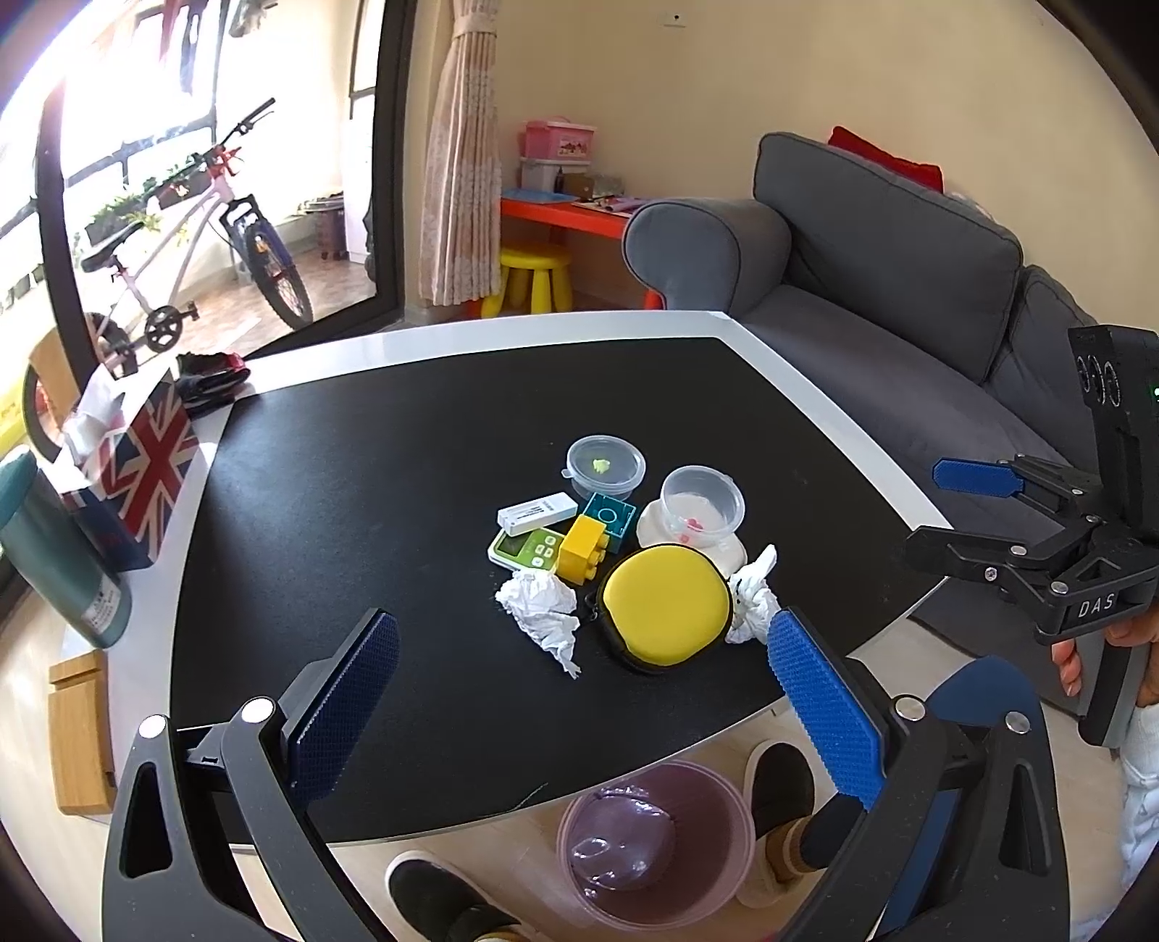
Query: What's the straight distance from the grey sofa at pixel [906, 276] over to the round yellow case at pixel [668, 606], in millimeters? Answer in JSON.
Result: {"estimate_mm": 1119}
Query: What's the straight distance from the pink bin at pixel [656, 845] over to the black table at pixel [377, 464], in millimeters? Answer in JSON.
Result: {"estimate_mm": 600}
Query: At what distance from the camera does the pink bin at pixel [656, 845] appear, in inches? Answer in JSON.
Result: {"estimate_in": 18.7}
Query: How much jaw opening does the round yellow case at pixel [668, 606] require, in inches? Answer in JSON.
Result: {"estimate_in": 3.0}
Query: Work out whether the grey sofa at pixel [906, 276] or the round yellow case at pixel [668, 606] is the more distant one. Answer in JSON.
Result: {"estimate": "grey sofa"}
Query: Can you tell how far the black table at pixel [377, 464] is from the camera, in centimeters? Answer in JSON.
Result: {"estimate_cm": 34.1}
